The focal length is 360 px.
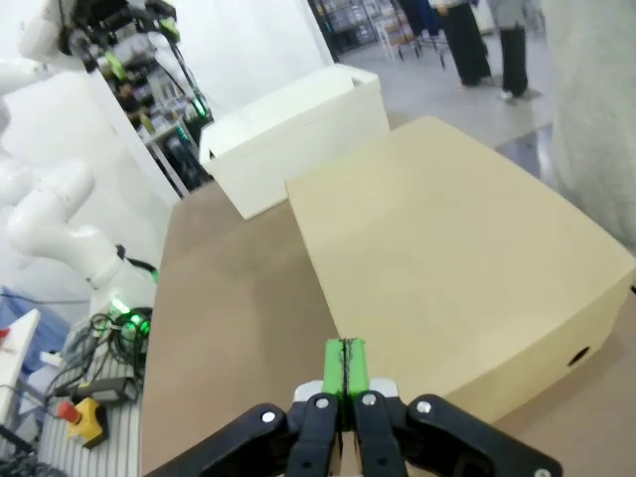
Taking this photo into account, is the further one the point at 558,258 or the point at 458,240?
the point at 458,240

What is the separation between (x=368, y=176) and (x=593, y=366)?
0.29 meters

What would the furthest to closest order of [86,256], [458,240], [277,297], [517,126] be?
[517,126] > [86,256] > [277,297] > [458,240]

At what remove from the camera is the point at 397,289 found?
243mm

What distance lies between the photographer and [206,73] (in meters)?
1.61

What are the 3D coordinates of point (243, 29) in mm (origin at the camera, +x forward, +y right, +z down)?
(1560, -318, -1097)

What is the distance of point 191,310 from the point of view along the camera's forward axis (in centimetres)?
53.8

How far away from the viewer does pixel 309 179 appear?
1.420 feet

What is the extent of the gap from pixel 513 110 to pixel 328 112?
2.08 metres

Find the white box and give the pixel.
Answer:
(287,138)

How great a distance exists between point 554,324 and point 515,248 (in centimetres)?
6.4

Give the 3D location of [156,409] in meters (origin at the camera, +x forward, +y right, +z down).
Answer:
(0.415, -0.198, 0.209)

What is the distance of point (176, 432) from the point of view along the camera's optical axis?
37.3cm

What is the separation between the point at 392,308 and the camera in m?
0.23

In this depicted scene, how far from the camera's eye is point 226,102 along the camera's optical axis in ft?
5.66

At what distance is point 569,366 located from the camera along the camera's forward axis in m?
0.22

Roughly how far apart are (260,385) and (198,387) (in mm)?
95
